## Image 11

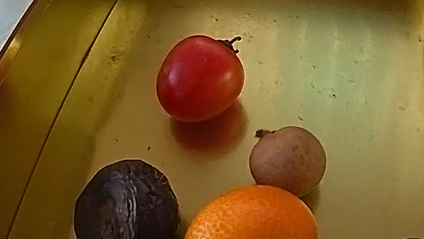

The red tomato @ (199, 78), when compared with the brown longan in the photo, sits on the left.
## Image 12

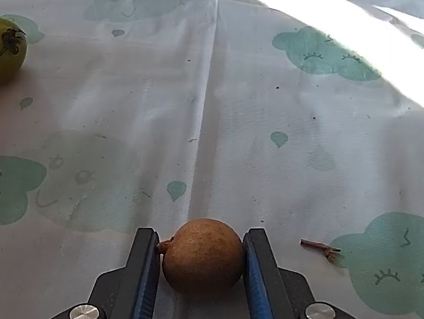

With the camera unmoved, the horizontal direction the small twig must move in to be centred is left.
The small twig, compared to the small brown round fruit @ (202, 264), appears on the right side in the image.
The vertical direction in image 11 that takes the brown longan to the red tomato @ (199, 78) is up.
